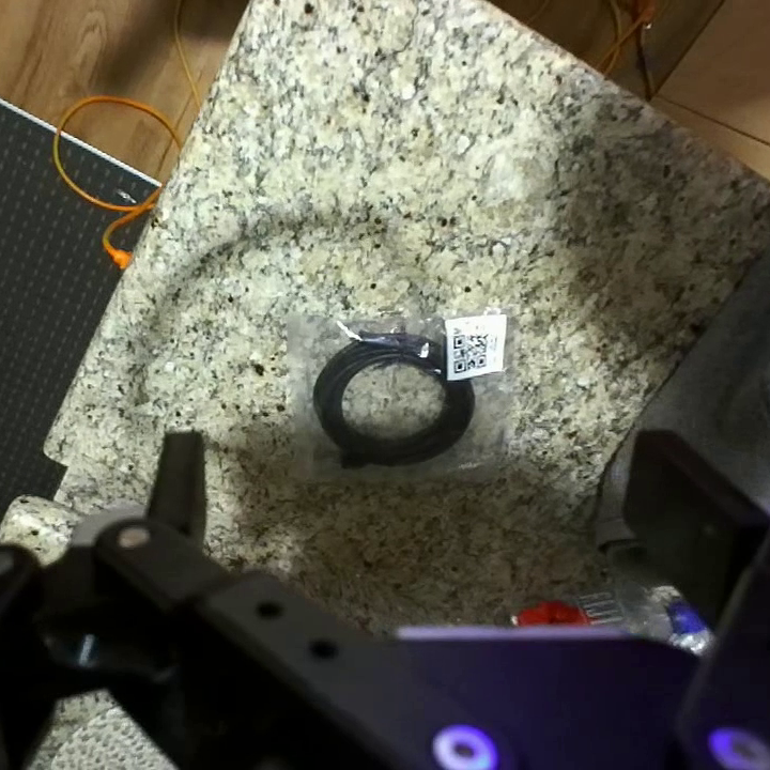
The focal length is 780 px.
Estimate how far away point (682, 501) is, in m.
0.140
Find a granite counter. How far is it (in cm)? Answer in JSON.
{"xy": [378, 140], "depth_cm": 57.1}
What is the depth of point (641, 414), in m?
0.675
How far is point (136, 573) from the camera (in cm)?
10.7
